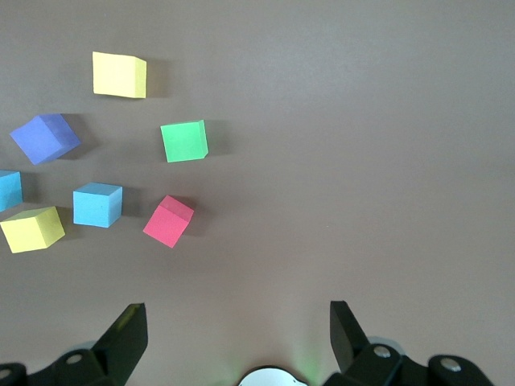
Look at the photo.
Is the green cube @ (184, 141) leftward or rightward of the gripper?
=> I'm going with left.
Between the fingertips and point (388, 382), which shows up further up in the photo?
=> The fingertips are further up in the photo.
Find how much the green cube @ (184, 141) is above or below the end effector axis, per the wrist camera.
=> About 4.1 inches up.
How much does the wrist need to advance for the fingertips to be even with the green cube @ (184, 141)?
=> 14.0 inches along the approach axis.
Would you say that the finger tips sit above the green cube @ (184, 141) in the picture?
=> No.
